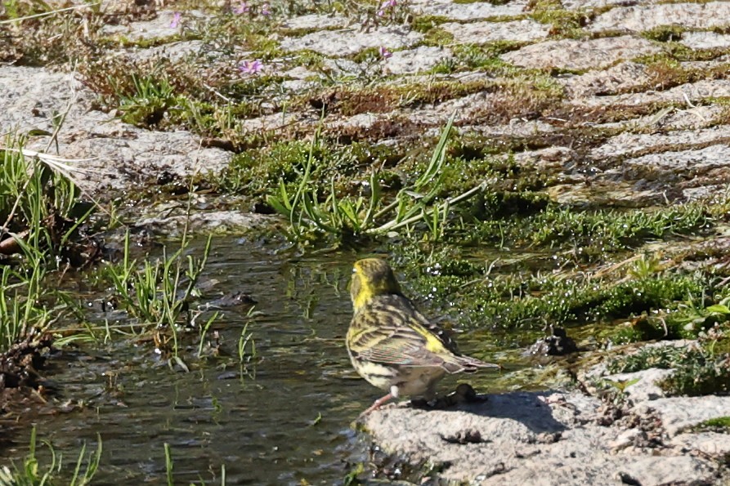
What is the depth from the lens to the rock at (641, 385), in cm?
517.6
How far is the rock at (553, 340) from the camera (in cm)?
590.6
